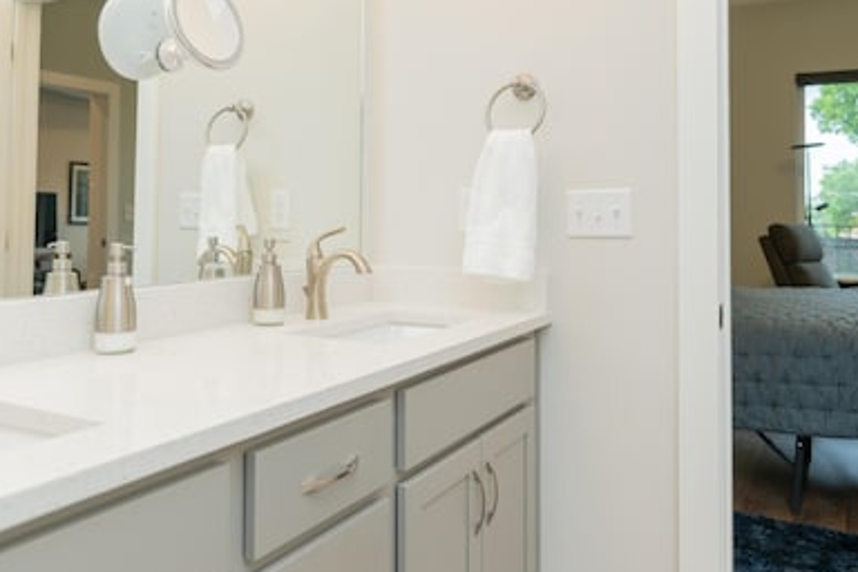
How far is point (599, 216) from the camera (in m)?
1.83
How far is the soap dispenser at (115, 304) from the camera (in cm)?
134.4
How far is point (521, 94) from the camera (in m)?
1.93
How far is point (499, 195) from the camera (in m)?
1.84
